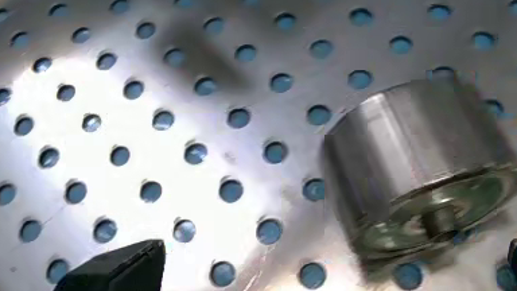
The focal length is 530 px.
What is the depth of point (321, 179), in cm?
12.7
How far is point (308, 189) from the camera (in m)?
0.13
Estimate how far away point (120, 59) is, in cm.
15.3
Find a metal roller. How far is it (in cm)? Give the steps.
Pixel: (420, 165)
Edge pixels: (335, 206), (496, 126)
Apparent size = √((496 - 335)² + (206 - 126)²) = 180 px
Real size ≈ 3.3 cm
Distance = focal length × real size / apparent size = 530 × 3.3 / 180 = 9.7 cm
